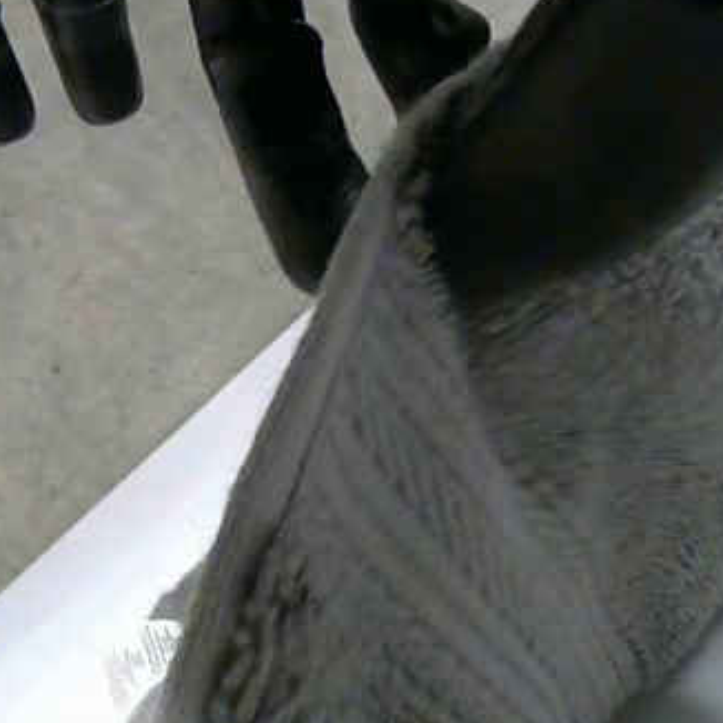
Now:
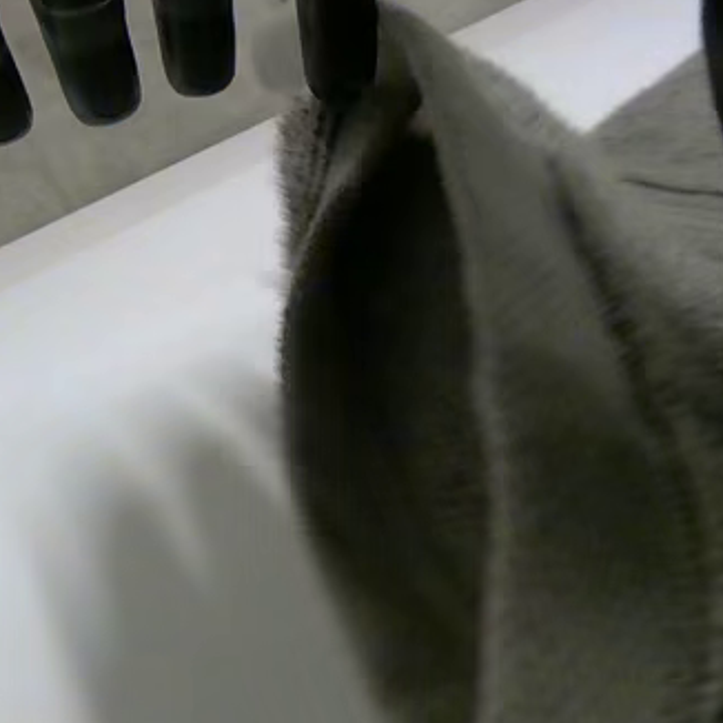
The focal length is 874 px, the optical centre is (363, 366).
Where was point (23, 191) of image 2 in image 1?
[280, 290]
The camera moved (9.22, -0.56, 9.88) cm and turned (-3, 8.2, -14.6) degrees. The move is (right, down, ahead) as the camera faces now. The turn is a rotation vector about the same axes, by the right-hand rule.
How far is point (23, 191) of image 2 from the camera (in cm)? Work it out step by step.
Same point in image 1: (280, 290)
Lens distortion: small
With the camera's turn undone = (280, 290) rotated by (3, -8.2, 14.6) degrees = (180, 207)
Shift in x = 180 - 23 = 157 px
Pixels from centre = 180 - 363 = -183 px
Depth = (focal length * move right - pixels from centre * move ahead) / shift = (874 * 9.22 - (-183) * 9.88) / 157 = (8058.28 - (-1808.04)) / 157 = 9866.32 / 157 = 62.8 cm
